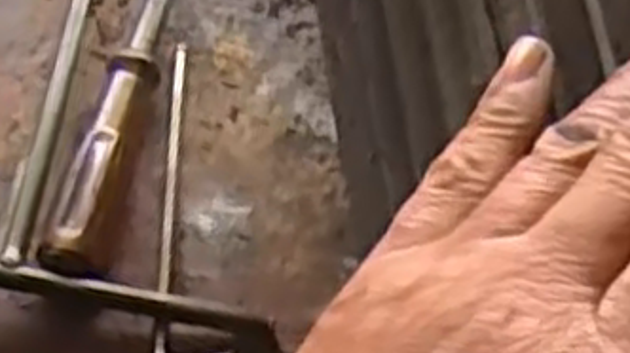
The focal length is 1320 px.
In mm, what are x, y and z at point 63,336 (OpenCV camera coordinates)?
(-93, 59, 481)

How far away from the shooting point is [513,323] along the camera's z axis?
0.880 ft

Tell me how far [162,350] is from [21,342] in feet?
0.17

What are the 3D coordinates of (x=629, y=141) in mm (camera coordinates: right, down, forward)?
(66, -7, 287)

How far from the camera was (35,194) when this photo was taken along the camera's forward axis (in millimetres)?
501

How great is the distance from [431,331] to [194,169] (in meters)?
0.26

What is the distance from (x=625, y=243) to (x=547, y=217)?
18 millimetres

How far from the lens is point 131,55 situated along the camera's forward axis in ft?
1.74

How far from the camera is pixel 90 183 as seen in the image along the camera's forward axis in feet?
1.62

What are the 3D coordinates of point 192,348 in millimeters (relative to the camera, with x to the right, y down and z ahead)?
(-45, 63, 481)

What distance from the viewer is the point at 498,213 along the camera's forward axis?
0.29 m

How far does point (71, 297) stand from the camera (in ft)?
1.59

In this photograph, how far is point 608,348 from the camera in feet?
0.86

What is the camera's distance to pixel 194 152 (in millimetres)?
530

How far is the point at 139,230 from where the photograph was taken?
0.51 meters
